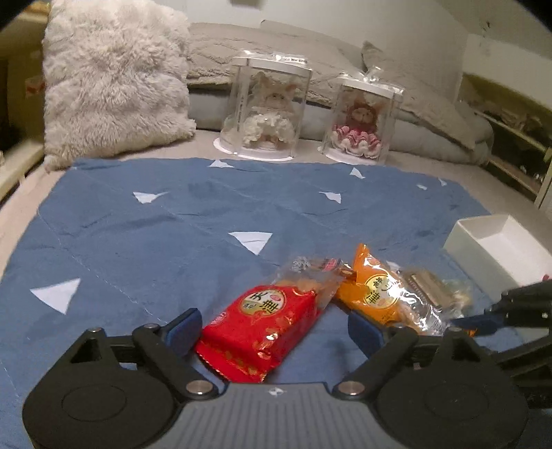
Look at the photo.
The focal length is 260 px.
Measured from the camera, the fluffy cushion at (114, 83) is 0.287 metres away.
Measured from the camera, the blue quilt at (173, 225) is 0.227 metres away.
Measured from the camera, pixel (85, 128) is 0.285 metres away.
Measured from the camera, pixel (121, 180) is 0.269 metres away.
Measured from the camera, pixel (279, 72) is 0.426 metres away.
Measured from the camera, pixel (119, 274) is 0.163 metres away.
